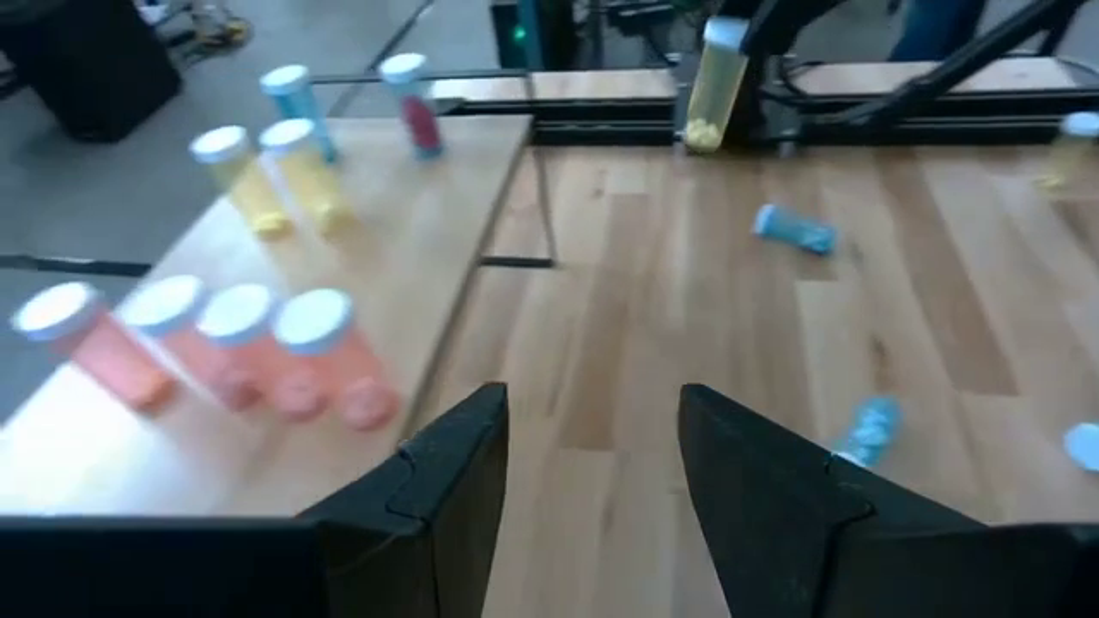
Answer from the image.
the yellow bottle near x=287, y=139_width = 0.025 meters.
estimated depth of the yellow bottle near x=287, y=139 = 0.290 meters.
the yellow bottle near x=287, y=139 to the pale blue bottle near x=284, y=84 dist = 0.077 meters.
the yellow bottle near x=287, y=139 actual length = 0.063 meters.
